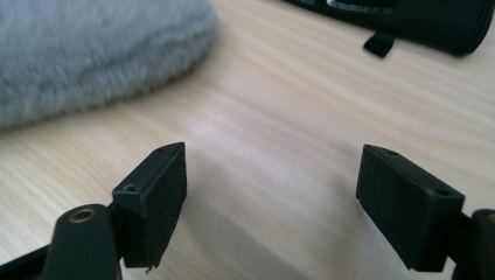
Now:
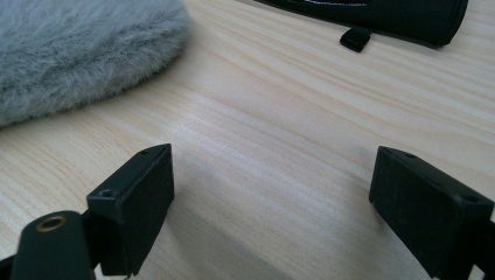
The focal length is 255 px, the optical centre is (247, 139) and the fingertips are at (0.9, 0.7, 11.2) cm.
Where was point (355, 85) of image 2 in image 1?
[377, 91]
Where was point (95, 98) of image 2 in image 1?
[125, 96]
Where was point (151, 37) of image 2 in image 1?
[183, 38]
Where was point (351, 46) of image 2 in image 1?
[375, 51]
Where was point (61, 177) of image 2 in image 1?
[92, 173]
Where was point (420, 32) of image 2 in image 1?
[445, 40]
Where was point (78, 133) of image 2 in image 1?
[108, 130]
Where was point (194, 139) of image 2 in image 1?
[216, 138]
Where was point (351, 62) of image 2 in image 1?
[374, 68]
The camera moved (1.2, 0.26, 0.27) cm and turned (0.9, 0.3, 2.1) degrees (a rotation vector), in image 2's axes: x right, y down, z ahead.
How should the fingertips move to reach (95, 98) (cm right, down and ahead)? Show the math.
In image 1: (125, 96)
Lens distortion: small
Corrected for the turn = (125, 96) rotated by (-0.9, -0.3, -2.1) degrees = (122, 105)
Disparity in x = 122 - 95 = 27 px
Pixels from centre = 122 - 247 = -125 px
Depth = (focal length * move right - pixels from centre * move ahead) / disparity = (255 * 1.2 - (-125) * 0.27) / 27 = (306 - (-33.75)) / 27 = 339.75 / 27 = 12.6 cm
Right of the camera = (x - centre x) * depth / focal length = (95 - 247) * 12.6 / 255 = -7.5 cm
Down from the camera = (y - centre y) * depth / focal length = (98 - 139) * 12.6 / 255 = -2.0 cm
Offset = (right, down, depth) - fingertips = (-7.5, -2.0, 12.6) - (0.9, 0.7, 11.2) = (-8.4, -2.7, 1.4) cm
If I closed now, would that point be between the fingertips? no
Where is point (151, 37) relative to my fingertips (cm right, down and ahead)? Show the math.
In image 1: (183, 38)
Lens distortion: small
Corrected for the turn = (183, 38) rotated by (-0.9, -0.3, -2.1) degrees = (178, 45)
Disparity in x = 178 - 151 = 27 px
Pixels from centre = 178 - 247 = -69 px
Depth = (focal length * move right - pixels from centre * move ahead) / disparity = (255 * 1.2 - (-69) * 0.27) / 27 = (306 - (-18.63)) / 27 = 324.63 / 27 = 12.0 cm
Right of the camera = (x - centre x) * depth / focal length = (151 - 247) * 12.0 / 255 = -4.5 cm
Down from the camera = (y - centre y) * depth / focal length = (37 - 139) * 12.0 / 255 = -4.8 cm
Offset = (right, down, depth) - fingertips = (-4.5, -4.8, 12.0) - (0.9, 0.7, 11.2) = (-5.4, -5.5, 0.8) cm
If I closed now, would that point be between the fingertips? no
